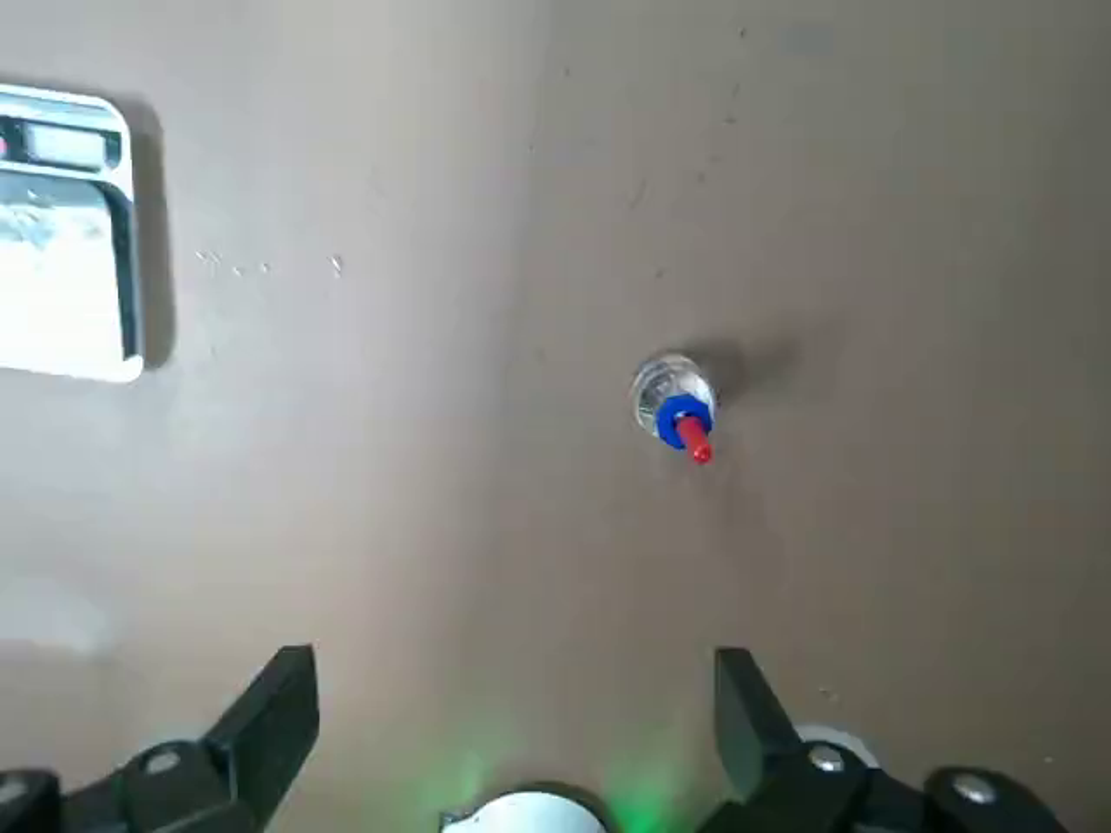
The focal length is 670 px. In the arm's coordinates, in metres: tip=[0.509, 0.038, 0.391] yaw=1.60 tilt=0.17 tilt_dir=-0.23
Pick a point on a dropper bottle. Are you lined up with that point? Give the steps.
Dropper bottle: at (672, 408)
Going straight down, the gripper lands at: (569, 353)
Gap right in the image ≈ 0.069 m
Gap up in the image ≈ -0.017 m
Image right, in the arm's axes = (cos(yaw), sin(yaw)) = (cos(1.60), sin(1.60)) = (-0.029, 1.000)
Image up, in the arm's axes = (-sin(yaw), cos(yaw)) = (-1.000, -0.029)
Move = gap right · image right + gap up · image up = 0.069 · (-0.029, 1.000) + (-0.017) · (-1.000, -0.029) = (0.015, 0.069) m
Goal = tip + move = (0.509, 0.038) + (0.015, 0.069) = (0.524, 0.107) m
Distance to move = √(0.015² + 0.069²) = 0.071 m
Lined up (within 0.02 m)? 0.071 ≥ 0.02, so no
